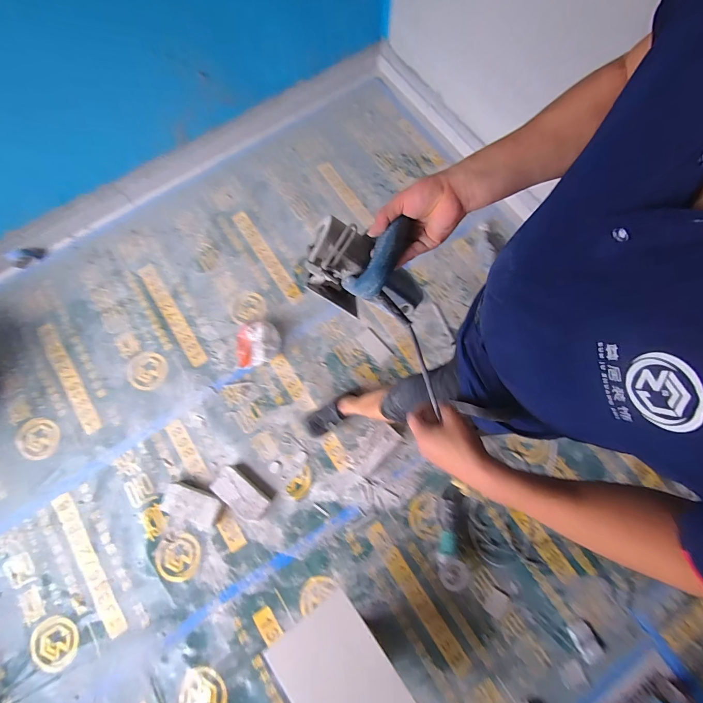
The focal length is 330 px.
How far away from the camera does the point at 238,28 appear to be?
133.7 cm

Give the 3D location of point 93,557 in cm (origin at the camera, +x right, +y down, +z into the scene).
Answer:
(-97.4, 77.9, 125.4)

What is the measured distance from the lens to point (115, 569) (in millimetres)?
1222

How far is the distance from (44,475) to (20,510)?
142mm

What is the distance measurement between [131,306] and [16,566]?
3.445 ft

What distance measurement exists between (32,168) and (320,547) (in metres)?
1.800

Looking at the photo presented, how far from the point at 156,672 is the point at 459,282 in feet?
6.085

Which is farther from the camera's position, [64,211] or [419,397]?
[64,211]

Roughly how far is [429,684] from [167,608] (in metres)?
0.935

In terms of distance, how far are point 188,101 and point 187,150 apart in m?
0.189

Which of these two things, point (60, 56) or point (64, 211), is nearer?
point (60, 56)

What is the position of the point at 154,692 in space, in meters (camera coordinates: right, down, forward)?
(-0.673, 1.167, 1.135)

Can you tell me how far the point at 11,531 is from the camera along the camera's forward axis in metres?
1.253

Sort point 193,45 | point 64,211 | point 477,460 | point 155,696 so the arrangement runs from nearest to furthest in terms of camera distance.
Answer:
1. point 477,460
2. point 155,696
3. point 193,45
4. point 64,211

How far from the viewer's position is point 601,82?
1.187 feet

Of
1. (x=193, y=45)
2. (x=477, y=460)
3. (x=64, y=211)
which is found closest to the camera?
(x=477, y=460)

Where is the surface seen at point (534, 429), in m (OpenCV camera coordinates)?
(0.301, 0.129, 0.546)

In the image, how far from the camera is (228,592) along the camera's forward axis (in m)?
1.197

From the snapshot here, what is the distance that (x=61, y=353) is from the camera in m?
1.407

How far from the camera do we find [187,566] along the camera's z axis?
1.221 metres

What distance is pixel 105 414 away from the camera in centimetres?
135.1

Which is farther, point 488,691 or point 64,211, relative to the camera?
point 64,211

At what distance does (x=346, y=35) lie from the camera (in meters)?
1.549
